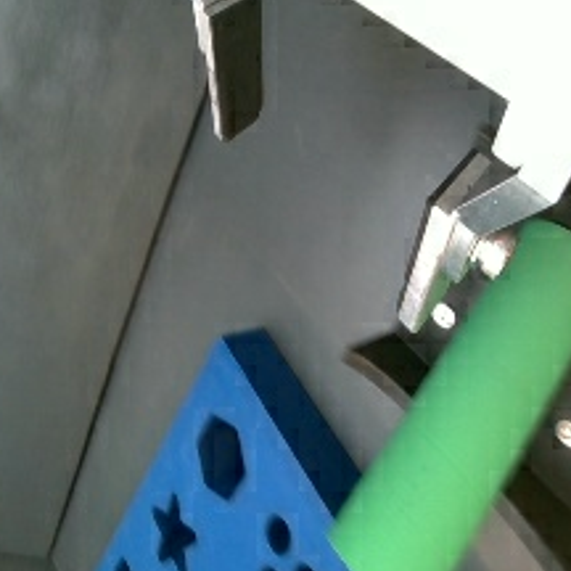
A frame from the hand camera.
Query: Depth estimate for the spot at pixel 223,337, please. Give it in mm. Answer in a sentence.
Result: Seen from the camera, the spot at pixel 223,337 lies at a depth of 278 mm.
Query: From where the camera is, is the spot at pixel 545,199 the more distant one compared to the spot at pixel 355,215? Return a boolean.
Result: False
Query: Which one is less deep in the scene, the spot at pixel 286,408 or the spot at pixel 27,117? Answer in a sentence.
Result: Comparing the spot at pixel 286,408 with the spot at pixel 27,117, the nearer to the camera is the spot at pixel 286,408.
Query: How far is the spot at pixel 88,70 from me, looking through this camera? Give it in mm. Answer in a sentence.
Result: Looking through the camera, the spot at pixel 88,70 is about 317 mm away.
